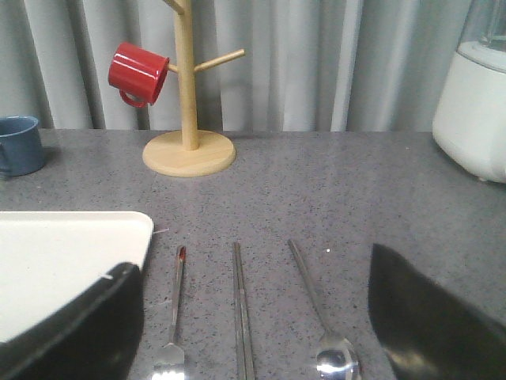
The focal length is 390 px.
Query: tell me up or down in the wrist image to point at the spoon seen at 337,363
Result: Shift down.
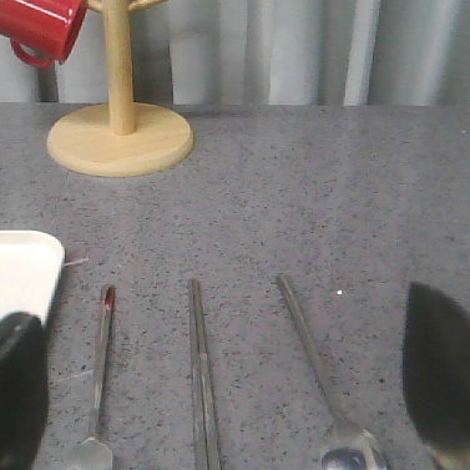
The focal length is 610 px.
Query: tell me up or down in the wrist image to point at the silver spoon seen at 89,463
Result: Shift down.
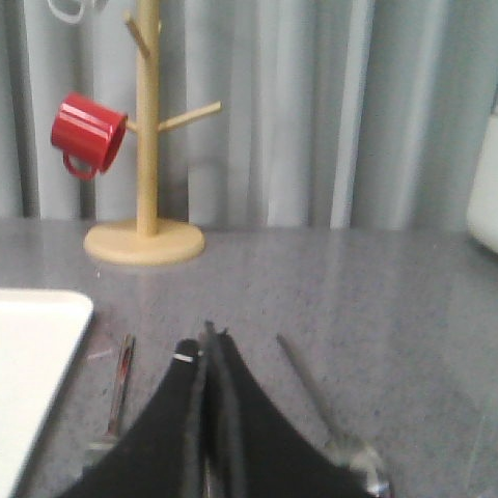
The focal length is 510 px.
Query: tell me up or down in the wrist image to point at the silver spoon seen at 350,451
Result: Shift down.
